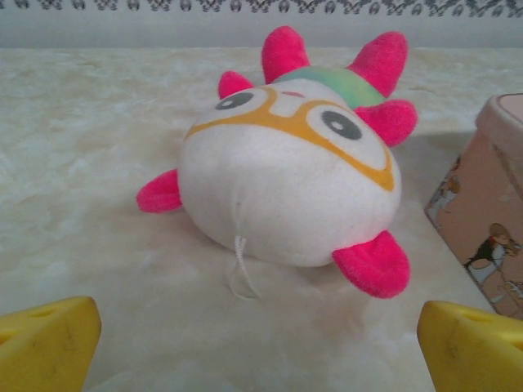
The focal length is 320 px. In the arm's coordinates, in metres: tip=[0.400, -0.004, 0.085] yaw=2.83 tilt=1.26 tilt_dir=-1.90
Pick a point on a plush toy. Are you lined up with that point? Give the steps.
Plush toy: pixel (288, 177)
Where the gripper would land if it went straight down: (245, 389)
Error right in the picture ≈ 0.012 m
Error up in the picture ≈ 0.061 m
Picture right, in the arm's axes = (cos(yaw), sin(yaw)) = (cos(2.83), sin(2.83)) = (-0.952, 0.307)
Picture up, in the arm's axes = (-sin(yaw), cos(yaw)) = (-0.307, -0.952)
Move = error right × picture right + error up × picture up = 0.012 × (-0.952, 0.307) + 0.061 × (-0.307, -0.952) = (-0.030, -0.054) m
Target = tip + move = (0.400, -0.004) + (-0.030, -0.054) = (0.370, -0.058) m
Distance to move = √((-0.030)² + (-0.054)²) = 0.062 m
Lined up (within 0.02 m)? 0.062 ≥ 0.02, so no
